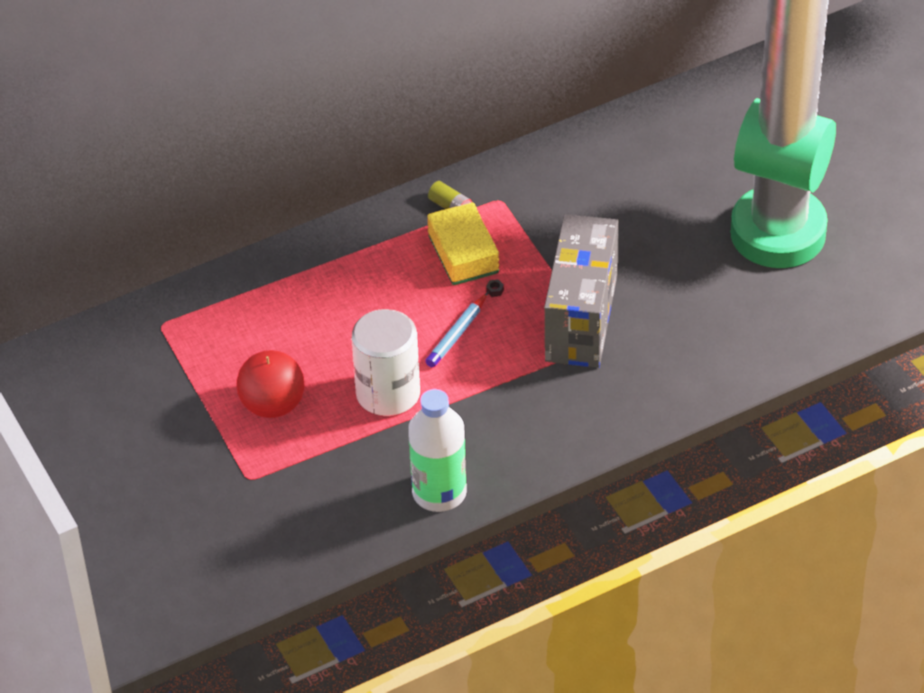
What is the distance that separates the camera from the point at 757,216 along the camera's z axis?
346.8 centimetres

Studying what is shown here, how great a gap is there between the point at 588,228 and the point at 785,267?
0.257 m

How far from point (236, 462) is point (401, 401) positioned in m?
0.203

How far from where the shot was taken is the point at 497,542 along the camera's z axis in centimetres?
438.9

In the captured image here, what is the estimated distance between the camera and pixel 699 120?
365.8 cm

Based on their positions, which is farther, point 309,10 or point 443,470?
point 309,10

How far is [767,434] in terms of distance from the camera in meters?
4.518

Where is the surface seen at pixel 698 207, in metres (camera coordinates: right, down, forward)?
(0.293, -0.171, 3.554)

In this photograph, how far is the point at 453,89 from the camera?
3864 millimetres

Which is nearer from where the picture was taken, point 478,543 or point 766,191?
point 766,191

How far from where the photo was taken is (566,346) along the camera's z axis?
3362mm

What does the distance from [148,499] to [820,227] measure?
87.6 centimetres

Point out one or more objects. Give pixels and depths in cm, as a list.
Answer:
- nut [494,284]: 346.8 cm
- marker [455,332]: 340.6 cm

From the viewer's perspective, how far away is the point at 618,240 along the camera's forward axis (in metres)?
3.521

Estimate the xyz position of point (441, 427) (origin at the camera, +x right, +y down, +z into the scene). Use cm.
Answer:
(-2.2, 8.9, 315.7)

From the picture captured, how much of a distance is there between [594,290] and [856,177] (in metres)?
0.444

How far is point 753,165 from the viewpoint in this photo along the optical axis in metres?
3.387

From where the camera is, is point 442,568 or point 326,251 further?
point 442,568
